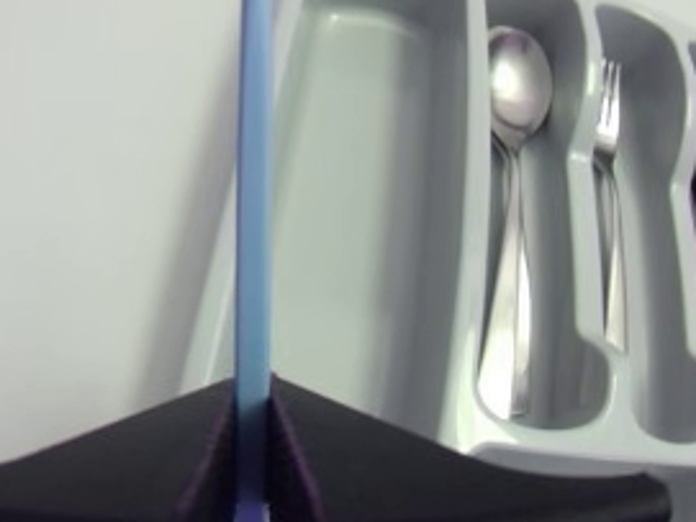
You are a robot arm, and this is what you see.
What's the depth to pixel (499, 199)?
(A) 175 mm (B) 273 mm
(B)
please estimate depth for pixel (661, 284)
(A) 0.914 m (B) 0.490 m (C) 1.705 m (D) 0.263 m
(D)
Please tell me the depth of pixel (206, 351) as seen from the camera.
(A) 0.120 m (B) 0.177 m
(B)
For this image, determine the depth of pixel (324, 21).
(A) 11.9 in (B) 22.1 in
(A)
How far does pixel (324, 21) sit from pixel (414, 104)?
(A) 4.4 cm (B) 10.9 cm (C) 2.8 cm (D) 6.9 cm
(D)
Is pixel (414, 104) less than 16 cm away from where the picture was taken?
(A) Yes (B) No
(B)
